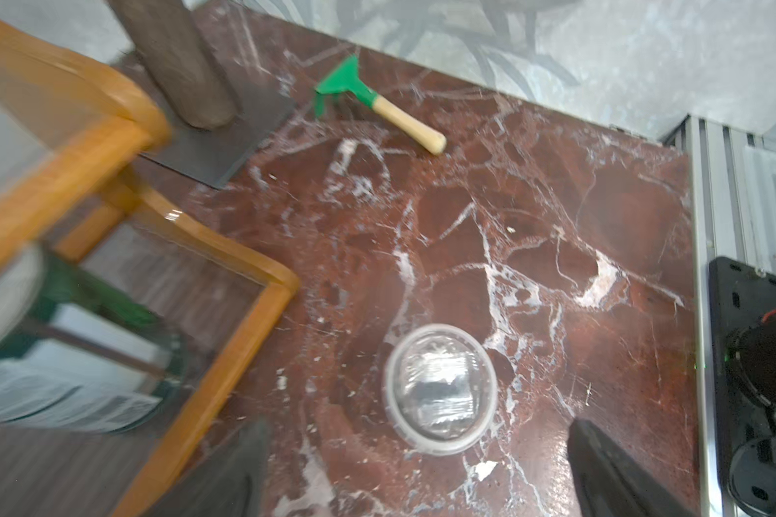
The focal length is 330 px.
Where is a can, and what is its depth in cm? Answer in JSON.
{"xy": [59, 355], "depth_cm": 14.9}
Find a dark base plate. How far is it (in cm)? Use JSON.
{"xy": [201, 154], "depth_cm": 35.0}
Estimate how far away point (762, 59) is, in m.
0.374
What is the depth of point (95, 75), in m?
0.145
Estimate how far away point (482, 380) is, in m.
0.203
